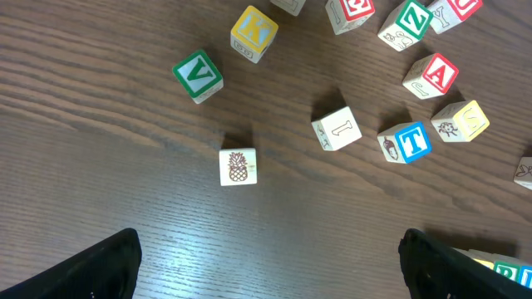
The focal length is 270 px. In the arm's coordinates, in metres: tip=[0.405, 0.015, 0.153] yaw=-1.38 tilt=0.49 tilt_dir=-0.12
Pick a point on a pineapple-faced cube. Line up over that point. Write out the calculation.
Pineapple-faced cube: pixel (238, 166)
Going straight down, the gripper lands at: (238, 187)
Gap right in the picture ≈ -0.002 m
Gap up in the picture ≈ 0.021 m
Picture right, in the arm's axes = (cos(yaw), sin(yaw)) = (cos(-1.38), sin(-1.38)) = (0.190, -0.982)
Picture up, in the arm's axes = (-sin(yaw), cos(yaw)) = (0.982, 0.190)
Move = gap right × picture right + gap up × picture up = -0.002 × (0.190, -0.982) + 0.021 × (0.982, 0.190) = (0.020, 0.006) m
New position = tip + move = (0.405, 0.015) + (0.020, 0.006) = (0.425, 0.021) m
Distance to move = √(0.020² + 0.006²) = 0.021 m
Already lined up (within 0.02 m)? 0.021 ≥ 0.02, so no
